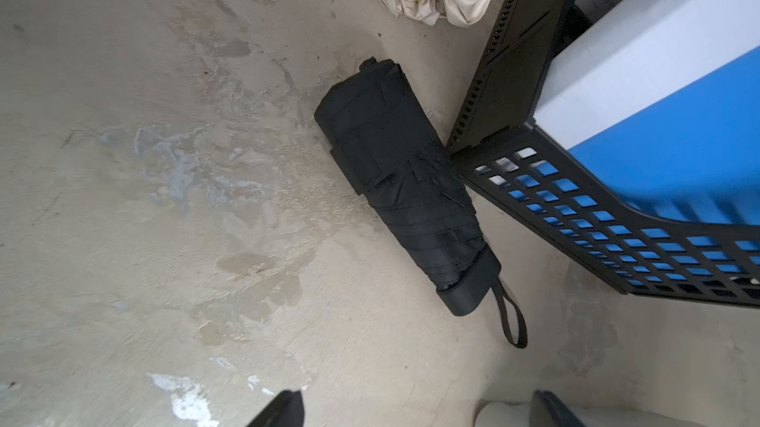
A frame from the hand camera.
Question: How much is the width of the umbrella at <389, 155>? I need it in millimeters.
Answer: 56mm

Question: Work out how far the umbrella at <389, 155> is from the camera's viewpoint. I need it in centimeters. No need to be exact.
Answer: 18cm

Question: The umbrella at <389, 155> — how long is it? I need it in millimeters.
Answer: 156mm

